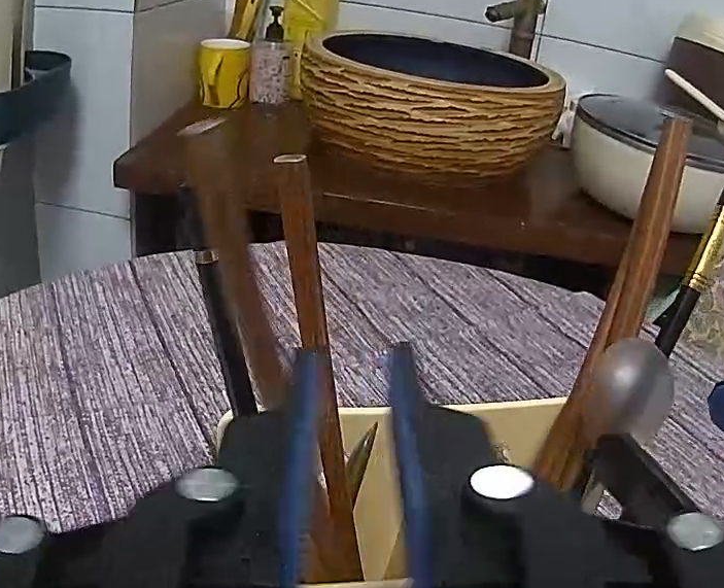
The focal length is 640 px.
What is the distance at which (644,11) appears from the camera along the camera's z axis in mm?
1008

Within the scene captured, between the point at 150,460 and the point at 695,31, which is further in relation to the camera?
the point at 695,31

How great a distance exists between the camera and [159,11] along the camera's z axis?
786 millimetres

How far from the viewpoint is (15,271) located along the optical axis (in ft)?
2.76

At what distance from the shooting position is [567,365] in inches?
20.03

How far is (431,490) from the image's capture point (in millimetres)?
82

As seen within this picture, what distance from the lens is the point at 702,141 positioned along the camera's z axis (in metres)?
0.74

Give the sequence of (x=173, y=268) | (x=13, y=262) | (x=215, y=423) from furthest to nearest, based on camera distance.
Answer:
(x=13, y=262) → (x=173, y=268) → (x=215, y=423)

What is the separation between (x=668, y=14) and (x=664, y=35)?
41 millimetres

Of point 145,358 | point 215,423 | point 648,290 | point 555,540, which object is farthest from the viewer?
point 145,358

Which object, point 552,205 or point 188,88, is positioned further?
point 188,88

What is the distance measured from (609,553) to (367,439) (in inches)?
5.91

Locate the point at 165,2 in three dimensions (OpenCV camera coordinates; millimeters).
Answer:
(-281, -406, 795)

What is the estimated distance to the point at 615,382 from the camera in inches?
7.98

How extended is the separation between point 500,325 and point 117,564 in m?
0.50

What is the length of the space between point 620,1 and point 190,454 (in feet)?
3.49

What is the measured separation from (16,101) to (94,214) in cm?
28.5

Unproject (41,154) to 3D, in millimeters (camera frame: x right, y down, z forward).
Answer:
(-468, -190, 821)

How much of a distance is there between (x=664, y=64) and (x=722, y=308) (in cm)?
54.3

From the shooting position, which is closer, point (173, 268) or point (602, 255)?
point (173, 268)

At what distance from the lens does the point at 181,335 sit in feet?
1.54

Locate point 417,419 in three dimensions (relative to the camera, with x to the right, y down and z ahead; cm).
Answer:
(0.9, 2.0, 9.7)

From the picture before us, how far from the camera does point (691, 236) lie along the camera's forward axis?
2.521 feet
